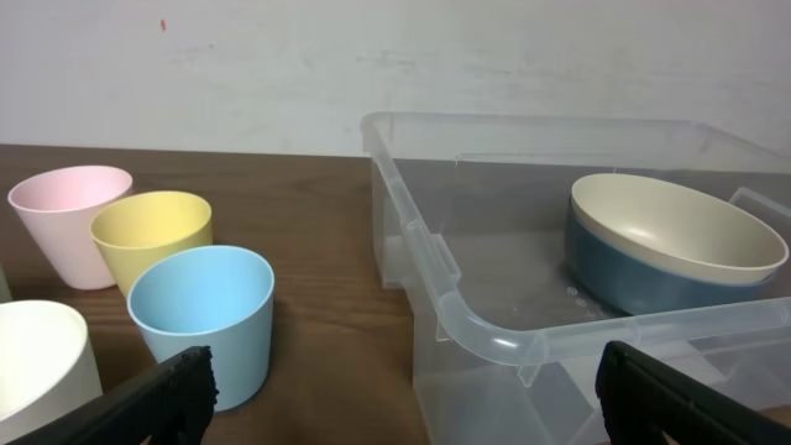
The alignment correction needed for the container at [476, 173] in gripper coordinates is 8.0 centimetres to the right and 6.4 centimetres down.
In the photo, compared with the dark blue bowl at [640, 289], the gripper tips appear lower.
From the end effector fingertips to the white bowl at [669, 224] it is 42.9 centimetres.
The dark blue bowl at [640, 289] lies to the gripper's right.
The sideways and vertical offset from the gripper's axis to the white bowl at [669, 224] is 28.2 centimetres to the right and 11.1 centimetres down.
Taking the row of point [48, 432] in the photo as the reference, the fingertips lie above it.
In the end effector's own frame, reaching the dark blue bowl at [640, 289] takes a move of 20.6 centimetres to the right, 12.7 centimetres down and 20.8 centimetres forward.
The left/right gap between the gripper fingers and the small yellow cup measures 19.3 centimetres to the left.
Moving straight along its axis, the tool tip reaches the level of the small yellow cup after 21.0 centimetres.
